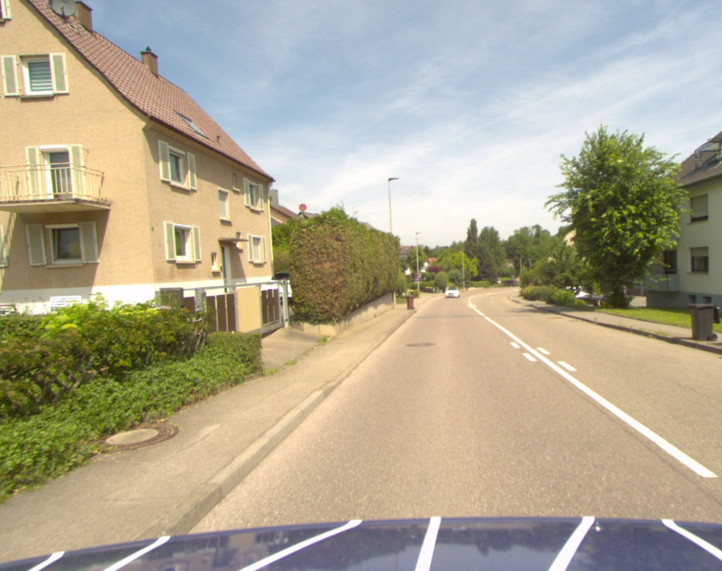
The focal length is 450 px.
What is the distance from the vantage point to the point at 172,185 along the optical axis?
1753cm

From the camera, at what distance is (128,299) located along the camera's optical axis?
1622 centimetres

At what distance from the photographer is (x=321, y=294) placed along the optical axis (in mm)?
13706

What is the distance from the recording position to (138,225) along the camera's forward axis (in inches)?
631

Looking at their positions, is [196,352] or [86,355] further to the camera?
[196,352]

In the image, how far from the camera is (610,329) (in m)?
14.9

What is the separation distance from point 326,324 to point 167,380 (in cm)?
775

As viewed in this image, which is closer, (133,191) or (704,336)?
(704,336)

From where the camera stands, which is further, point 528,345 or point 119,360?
point 528,345

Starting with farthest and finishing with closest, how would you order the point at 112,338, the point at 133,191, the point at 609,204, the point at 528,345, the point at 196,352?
the point at 609,204
the point at 133,191
the point at 528,345
the point at 196,352
the point at 112,338

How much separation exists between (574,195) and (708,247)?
7.08 m

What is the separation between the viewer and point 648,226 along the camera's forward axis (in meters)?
19.4

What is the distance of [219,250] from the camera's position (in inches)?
803

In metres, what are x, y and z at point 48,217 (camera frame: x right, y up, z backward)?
(-9.77, 2.16, -16.59)

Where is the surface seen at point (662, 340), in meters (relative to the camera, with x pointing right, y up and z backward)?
(8.33, -1.51, -11.20)

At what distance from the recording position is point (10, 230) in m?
16.8

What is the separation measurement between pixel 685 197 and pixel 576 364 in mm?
19252

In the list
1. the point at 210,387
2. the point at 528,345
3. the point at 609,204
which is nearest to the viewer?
the point at 210,387

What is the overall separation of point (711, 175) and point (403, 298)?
86.4 ft

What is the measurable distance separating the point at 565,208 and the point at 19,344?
2171cm

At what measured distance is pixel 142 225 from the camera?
15995 mm

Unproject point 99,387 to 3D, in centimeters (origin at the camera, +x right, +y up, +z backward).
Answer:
(-287, -116, -568)

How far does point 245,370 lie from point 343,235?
703cm
